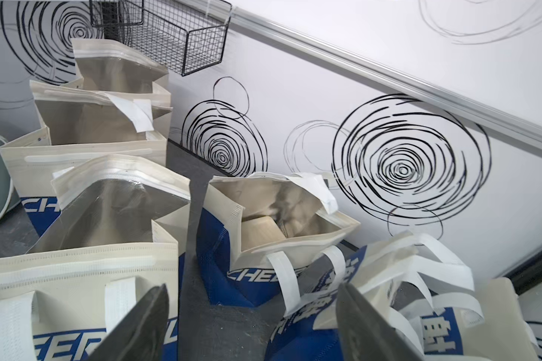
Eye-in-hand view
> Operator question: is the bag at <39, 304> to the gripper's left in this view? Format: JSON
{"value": true}
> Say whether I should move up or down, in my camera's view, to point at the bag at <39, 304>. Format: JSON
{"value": "down"}
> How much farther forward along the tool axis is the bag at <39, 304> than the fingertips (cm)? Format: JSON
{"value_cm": 8.3}
